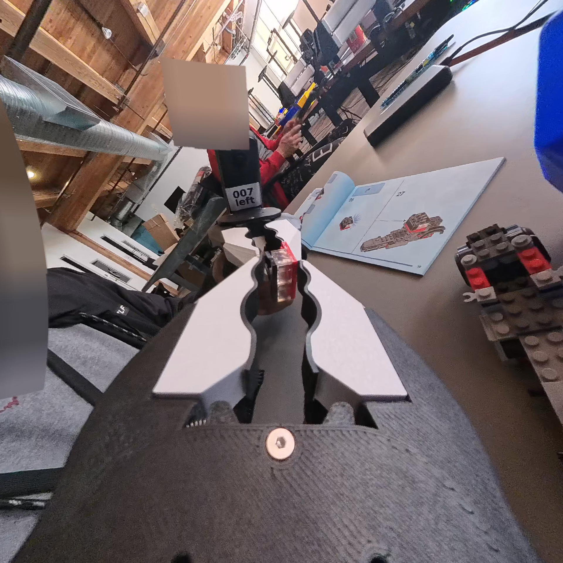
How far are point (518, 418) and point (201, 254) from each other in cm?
302.0

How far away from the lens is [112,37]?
11.859 ft

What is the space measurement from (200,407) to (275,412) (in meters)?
0.20

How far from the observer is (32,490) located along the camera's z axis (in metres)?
0.18

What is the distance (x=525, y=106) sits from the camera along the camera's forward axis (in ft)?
0.71

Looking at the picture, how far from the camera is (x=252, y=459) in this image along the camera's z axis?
0.05m

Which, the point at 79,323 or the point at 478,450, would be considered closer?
the point at 478,450

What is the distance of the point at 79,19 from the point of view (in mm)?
3036

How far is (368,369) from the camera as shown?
0.07 m

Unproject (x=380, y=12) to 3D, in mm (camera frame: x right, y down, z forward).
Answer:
(387, -1055, 927)

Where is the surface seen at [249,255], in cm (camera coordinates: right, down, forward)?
(-2.3, -1.9, 17.6)

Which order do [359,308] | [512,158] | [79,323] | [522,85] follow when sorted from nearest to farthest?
[359,308], [512,158], [522,85], [79,323]

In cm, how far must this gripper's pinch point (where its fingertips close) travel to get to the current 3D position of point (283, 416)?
16.1

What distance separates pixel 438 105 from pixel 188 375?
45.8cm

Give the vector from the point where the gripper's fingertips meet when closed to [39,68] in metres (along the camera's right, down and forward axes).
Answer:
(-3.025, -2.645, 2.796)

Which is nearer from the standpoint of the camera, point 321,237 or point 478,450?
point 478,450

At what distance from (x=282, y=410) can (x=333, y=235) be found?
0.775 ft

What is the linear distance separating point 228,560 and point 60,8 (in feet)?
16.32

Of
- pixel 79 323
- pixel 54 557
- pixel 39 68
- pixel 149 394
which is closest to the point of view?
pixel 54 557

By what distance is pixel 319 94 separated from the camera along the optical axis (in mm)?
1561

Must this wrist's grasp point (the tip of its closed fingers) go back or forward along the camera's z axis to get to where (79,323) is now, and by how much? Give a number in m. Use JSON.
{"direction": "forward", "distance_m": 0.174}

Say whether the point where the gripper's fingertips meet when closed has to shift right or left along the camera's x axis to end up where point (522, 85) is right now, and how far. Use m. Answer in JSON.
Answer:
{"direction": "right", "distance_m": 0.242}

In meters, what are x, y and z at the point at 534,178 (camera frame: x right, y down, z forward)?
(0.187, -0.076, 0.175)

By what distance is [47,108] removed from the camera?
87.03 inches

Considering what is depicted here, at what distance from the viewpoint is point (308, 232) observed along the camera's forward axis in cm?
37.0

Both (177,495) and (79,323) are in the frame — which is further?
(79,323)

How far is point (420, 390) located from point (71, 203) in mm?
6363
